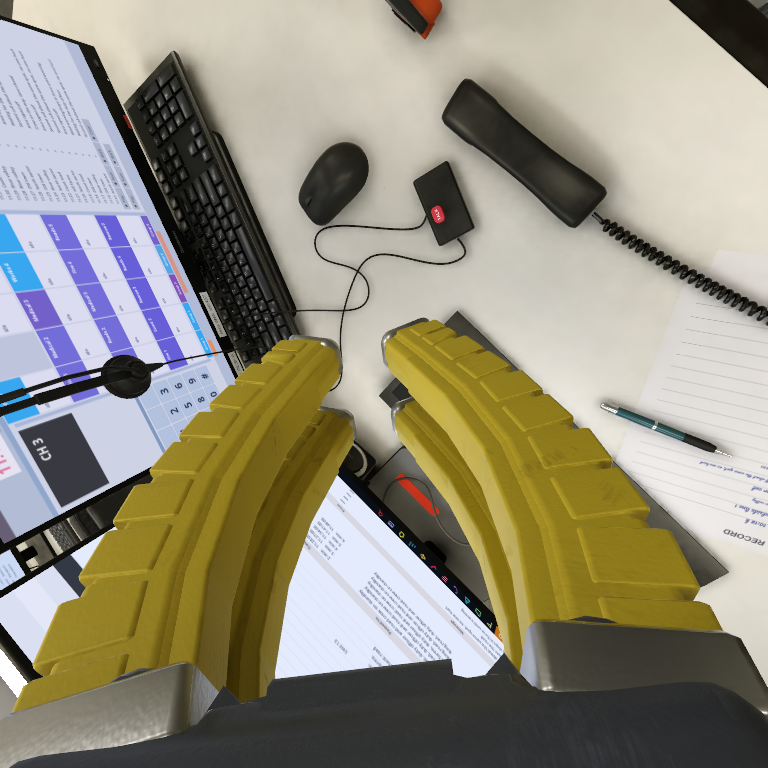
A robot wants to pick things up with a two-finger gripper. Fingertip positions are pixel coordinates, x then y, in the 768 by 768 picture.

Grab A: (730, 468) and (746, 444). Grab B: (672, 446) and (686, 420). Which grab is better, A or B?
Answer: B

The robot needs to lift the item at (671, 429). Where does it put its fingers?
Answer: [[656, 438], [671, 415]]

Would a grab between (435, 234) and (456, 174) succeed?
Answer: No

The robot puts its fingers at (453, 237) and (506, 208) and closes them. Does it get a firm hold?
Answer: No

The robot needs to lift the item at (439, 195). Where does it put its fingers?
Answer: [[421, 219], [471, 190]]

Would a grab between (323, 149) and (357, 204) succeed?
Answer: Yes

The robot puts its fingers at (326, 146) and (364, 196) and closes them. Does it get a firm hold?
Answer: Yes

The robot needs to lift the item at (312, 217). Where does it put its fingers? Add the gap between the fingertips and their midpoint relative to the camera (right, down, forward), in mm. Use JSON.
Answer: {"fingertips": [[309, 167], [343, 221]], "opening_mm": 87, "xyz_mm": [-79, -260, 556]}

